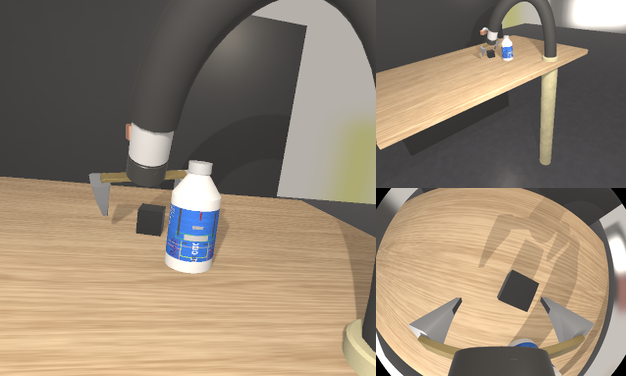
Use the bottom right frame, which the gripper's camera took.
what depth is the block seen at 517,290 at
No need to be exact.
~4 inches
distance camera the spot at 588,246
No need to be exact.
~7 inches
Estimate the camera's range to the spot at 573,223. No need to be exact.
~7 inches
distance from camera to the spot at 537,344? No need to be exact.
~6 inches
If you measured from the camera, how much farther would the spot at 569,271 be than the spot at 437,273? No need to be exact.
~1 inch
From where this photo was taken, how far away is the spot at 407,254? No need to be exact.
~5 inches
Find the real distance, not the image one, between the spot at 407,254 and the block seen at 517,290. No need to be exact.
~11 inches
